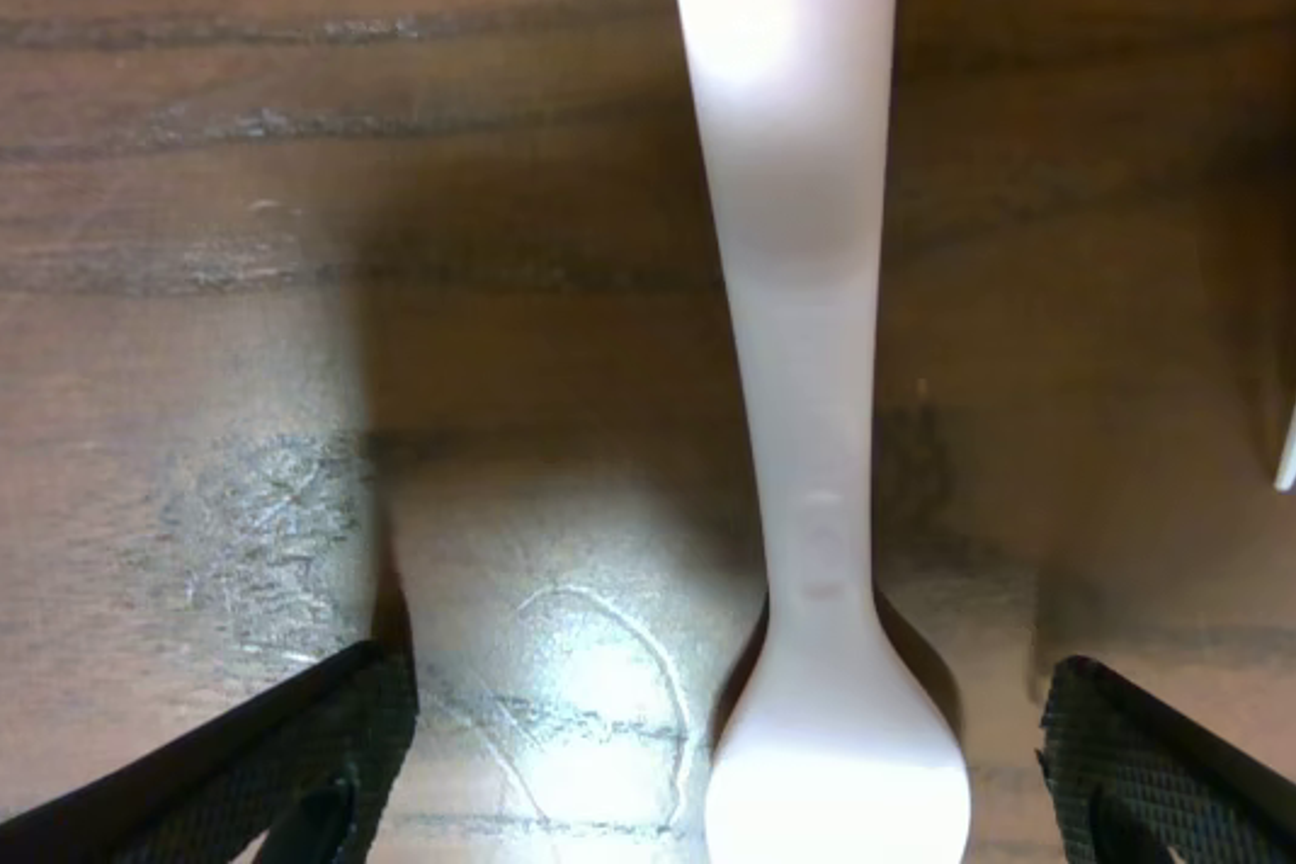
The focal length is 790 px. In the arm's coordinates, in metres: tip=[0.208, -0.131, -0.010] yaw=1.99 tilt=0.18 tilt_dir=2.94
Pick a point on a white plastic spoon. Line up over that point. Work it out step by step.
White plastic spoon: at (838, 787)
Spot straight below the gripper: (714, 681)
Error right in the image ≈ 0.016 m
Error up in the image ≈ -0.014 m
Image right, in the arm's axes = (cos(yaw), sin(yaw)) = (cos(1.99), sin(1.99)) = (-0.407, 0.913)
Image up, in the arm's axes = (-sin(yaw), cos(yaw)) = (-0.913, -0.407)
Move = error right * image right + error up * image up = 0.016 * (-0.407, 0.913) + (-0.014) * (-0.913, -0.407) = (0.006, 0.020) m
New position = tip + move = (0.208, -0.131) + (0.006, 0.020) = (0.214, -0.111) m
Length of the move = sqrt(0.006^2 + 0.020^2) = 0.021 m
Lined up before the move (within 0.02 m)? 0.021 >= 0.02, so no
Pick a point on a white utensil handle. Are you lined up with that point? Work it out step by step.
White utensil handle: at (785, 47)
Spot straight below the gripper: (714, 681)
Error right in the image ≈ 0.007 m
Error up in the image ≈ 0.074 m
Image right, in the arm's axes = (cos(yaw), sin(yaw)) = (cos(1.99), sin(1.99)) = (-0.407, 0.913)
Image up, in the arm's axes = (-sin(yaw), cos(yaw)) = (-0.913, -0.407)
Move = error right * image right + error up * image up = 0.007 * (-0.407, 0.913) + 0.074 * (-0.913, -0.407) = (-0.070, -0.024) m
New position = tip + move = (0.208, -0.131) + (-0.070, -0.024) = (0.138, -0.155) m
Length of the move = sqrt((-0.070)^2 + (-0.024)^2) = 0.074 m
Lined up (within 0.02 m)? 0.074 >= 0.02, so no
